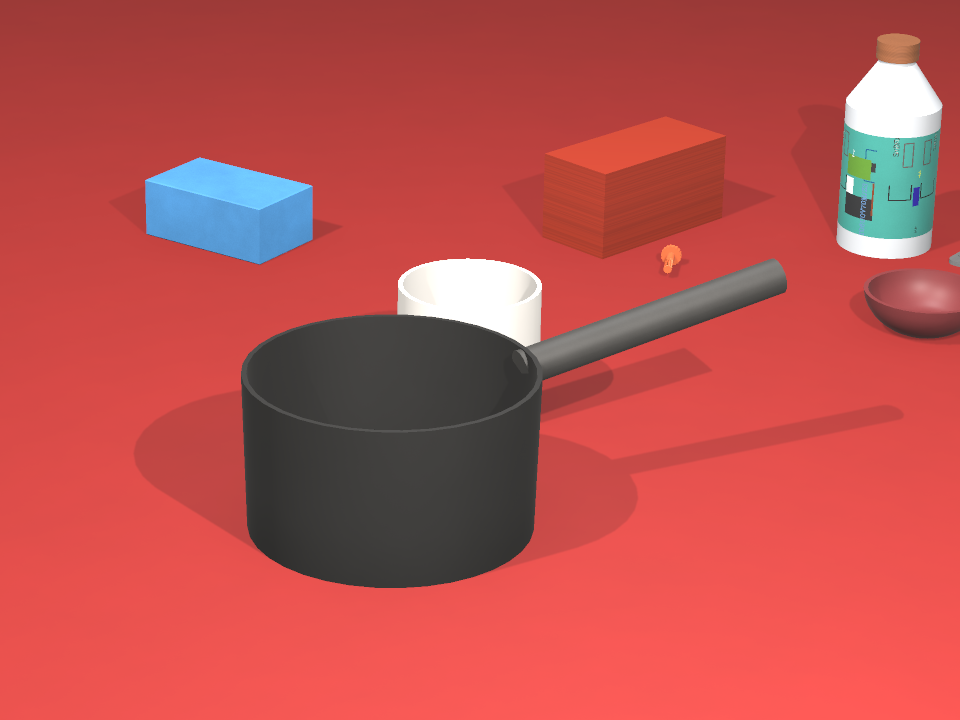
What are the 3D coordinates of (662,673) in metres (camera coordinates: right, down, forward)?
(0.095, 0.164, 1.600)

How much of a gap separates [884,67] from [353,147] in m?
0.448

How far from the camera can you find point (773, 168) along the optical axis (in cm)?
234.5

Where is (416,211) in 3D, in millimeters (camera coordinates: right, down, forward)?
(-47, -109, 2241)

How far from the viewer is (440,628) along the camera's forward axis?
5.385ft

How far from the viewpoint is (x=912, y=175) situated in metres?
2.148

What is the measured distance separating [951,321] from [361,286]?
1.321ft

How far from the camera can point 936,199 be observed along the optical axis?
90.03 inches

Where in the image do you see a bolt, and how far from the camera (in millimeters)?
[670, 257], 2136 millimeters

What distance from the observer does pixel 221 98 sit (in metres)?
2.479

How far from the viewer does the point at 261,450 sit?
1693mm

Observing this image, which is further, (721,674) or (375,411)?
(375,411)

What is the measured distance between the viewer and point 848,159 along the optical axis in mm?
2162

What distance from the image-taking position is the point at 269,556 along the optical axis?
1714 millimetres

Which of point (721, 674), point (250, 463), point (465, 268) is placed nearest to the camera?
point (721, 674)

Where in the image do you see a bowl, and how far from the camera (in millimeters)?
(916,301), 2072 millimeters

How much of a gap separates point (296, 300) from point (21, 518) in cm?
37.2

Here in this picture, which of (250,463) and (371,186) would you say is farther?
(371,186)

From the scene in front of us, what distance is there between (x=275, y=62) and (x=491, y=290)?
69.2 cm
